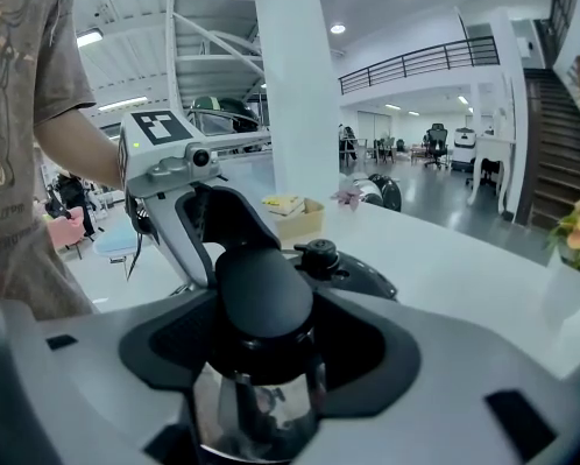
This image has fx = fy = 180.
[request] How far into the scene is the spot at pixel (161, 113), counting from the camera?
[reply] Roughly 5.1 in.
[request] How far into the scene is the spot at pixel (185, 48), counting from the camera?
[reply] Roughly 29.3 in.
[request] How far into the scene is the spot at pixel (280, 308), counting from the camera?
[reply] Roughly 3.7 in.
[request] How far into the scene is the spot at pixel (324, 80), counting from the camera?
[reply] Roughly 23.5 in.
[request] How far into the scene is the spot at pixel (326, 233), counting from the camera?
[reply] Roughly 14.8 in.
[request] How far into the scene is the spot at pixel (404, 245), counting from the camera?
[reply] Roughly 12.3 in.
